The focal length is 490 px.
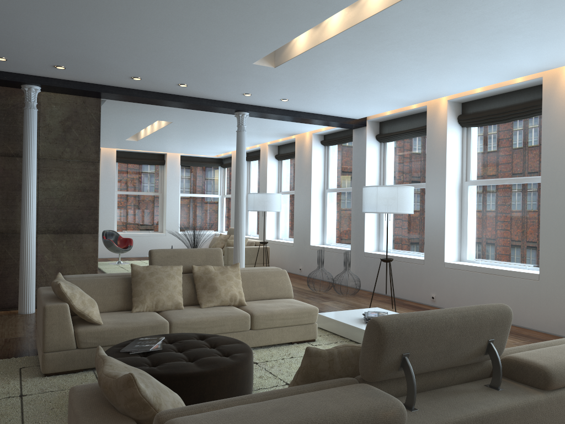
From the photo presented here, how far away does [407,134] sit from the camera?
8043mm

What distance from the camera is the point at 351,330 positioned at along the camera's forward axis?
508 cm

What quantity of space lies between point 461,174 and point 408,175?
117 centimetres

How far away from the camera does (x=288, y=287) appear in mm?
5497

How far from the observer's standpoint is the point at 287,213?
11.8 meters

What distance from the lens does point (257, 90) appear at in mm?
6673

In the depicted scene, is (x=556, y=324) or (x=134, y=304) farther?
(x=556, y=324)

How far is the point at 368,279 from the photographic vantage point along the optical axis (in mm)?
8524

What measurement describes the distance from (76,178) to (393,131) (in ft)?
16.8

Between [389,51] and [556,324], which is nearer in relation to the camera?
[389,51]

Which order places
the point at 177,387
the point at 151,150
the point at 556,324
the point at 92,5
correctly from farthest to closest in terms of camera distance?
the point at 151,150, the point at 556,324, the point at 92,5, the point at 177,387

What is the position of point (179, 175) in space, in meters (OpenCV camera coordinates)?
(-3.04, -1.06, 14.39)

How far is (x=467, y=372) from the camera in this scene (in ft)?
7.29

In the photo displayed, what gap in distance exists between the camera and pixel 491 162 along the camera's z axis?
268 inches

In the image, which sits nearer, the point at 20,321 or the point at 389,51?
the point at 389,51

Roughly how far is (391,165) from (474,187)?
186 centimetres

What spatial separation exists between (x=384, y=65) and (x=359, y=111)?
2.49 metres

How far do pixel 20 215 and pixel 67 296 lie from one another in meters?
3.11

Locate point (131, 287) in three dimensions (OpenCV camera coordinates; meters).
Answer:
(-1.45, 0.73, 4.71)

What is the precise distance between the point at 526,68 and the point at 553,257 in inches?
85.0

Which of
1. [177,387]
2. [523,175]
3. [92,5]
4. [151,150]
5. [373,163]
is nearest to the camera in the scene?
[177,387]

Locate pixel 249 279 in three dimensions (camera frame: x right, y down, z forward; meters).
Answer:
(-0.36, 0.73, 5.33)

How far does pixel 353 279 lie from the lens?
27.2 feet
